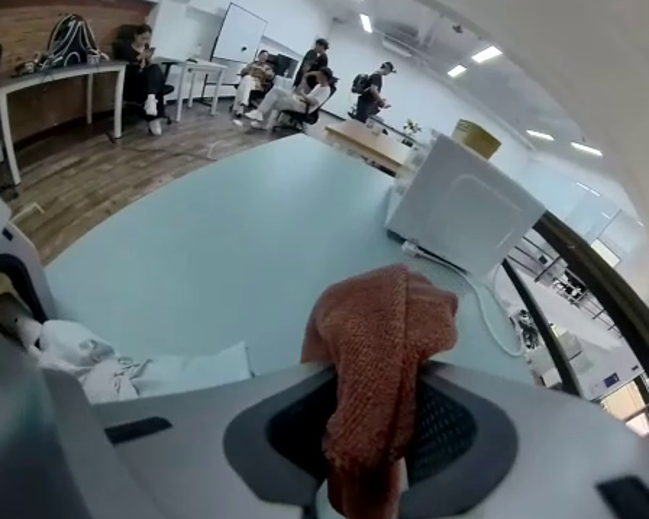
point [346, 92] depth (from camera) = 200.0 in
point [249, 181] vs point [199, 244] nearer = Point [199, 244]
point-to-point distance point [249, 181]–point [393, 316] = 18.7 in
